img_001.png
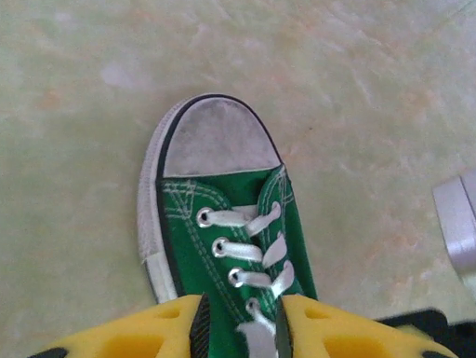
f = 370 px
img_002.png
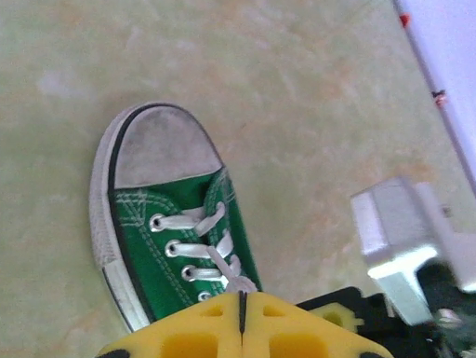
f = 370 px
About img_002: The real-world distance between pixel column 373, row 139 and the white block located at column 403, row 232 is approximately 359 mm.
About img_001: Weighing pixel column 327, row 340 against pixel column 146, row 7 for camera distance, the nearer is pixel column 327, row 340.
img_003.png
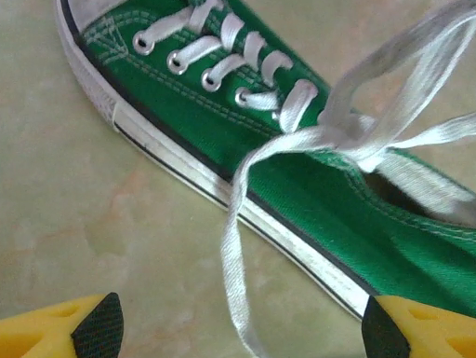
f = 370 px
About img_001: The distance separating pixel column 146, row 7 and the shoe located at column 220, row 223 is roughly 170 mm.
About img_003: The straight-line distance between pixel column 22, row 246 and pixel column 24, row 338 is 89 mm.
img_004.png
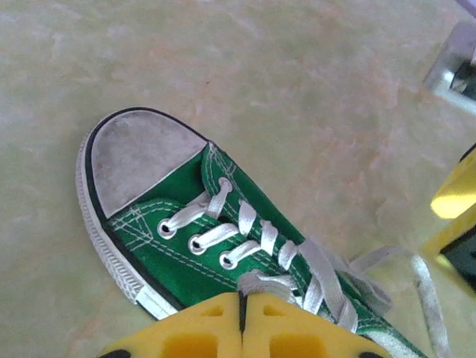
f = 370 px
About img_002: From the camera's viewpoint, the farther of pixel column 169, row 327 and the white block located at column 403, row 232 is the white block located at column 403, row 232.
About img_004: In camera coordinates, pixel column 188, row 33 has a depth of 312 mm.
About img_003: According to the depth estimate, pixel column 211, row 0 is 165 mm from the camera.
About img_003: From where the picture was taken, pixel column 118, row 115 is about 161 mm away.
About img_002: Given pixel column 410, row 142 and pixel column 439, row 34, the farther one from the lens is pixel column 439, row 34.
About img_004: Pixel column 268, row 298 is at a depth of 85 mm.
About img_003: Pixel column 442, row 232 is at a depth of 140 mm.
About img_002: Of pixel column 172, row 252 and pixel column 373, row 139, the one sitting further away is pixel column 373, row 139.
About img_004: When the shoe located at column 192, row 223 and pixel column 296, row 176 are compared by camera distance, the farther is pixel column 296, row 176.
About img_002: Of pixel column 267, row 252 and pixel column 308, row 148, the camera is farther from pixel column 308, row 148.
